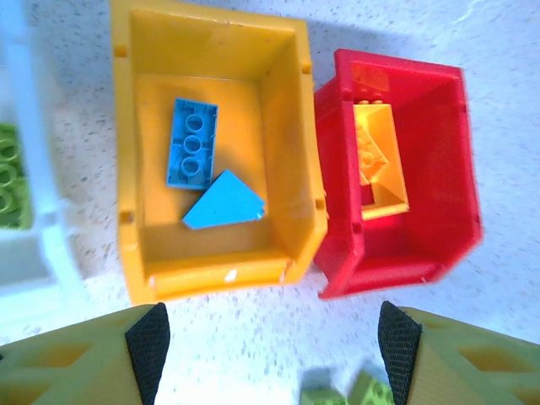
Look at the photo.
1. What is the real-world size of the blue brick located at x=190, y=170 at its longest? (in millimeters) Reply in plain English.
I'd guess 63 mm.
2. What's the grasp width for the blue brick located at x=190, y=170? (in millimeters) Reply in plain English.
Somewhere near 30 mm.
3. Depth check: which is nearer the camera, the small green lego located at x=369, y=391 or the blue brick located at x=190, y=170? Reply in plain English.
The blue brick is the nearer one.
